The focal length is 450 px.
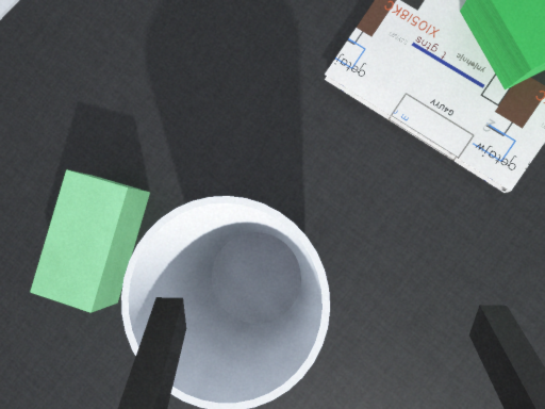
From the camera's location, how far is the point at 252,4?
0.28m

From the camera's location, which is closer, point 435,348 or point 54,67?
point 435,348

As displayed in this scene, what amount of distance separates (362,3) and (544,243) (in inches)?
7.00

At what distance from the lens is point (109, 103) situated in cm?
29.0

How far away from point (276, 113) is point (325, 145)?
0.04 metres

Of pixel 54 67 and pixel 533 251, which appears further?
pixel 54 67

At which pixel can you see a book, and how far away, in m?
(442, 87), 0.257 m

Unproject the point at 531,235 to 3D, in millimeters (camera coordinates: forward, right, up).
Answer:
(257, 149, -18)

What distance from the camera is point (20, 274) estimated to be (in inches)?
11.48

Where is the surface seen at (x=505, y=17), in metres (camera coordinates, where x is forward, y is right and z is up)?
(0.222, 0.116, 0.093)

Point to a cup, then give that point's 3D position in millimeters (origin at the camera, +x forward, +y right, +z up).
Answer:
(231, 299), at (271, -25, -58)

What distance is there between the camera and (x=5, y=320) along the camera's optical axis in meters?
0.29

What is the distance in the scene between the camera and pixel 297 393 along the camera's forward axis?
0.877ft

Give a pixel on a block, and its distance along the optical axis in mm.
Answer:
(89, 242), 253 mm

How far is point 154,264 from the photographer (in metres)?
0.20

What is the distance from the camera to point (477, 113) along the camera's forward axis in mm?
254

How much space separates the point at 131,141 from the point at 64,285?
0.319 ft

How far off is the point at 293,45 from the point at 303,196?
0.310 feet

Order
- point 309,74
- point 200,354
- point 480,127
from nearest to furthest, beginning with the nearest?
point 200,354 → point 480,127 → point 309,74

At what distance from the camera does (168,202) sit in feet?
0.93
